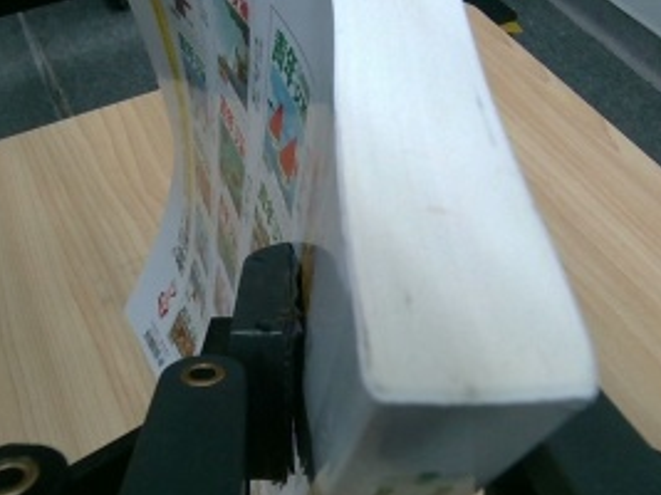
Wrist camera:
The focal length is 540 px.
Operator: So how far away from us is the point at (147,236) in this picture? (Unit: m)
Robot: 0.347 m.
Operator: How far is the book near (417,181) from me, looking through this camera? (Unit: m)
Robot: 0.063 m.
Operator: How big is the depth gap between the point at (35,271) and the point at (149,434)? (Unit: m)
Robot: 0.265 m.
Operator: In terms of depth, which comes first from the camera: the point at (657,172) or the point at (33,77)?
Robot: The point at (657,172).
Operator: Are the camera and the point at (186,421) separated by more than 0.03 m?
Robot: Yes.
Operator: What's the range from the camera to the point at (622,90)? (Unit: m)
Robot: 1.395 m.
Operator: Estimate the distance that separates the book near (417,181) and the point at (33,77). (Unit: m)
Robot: 1.490 m.
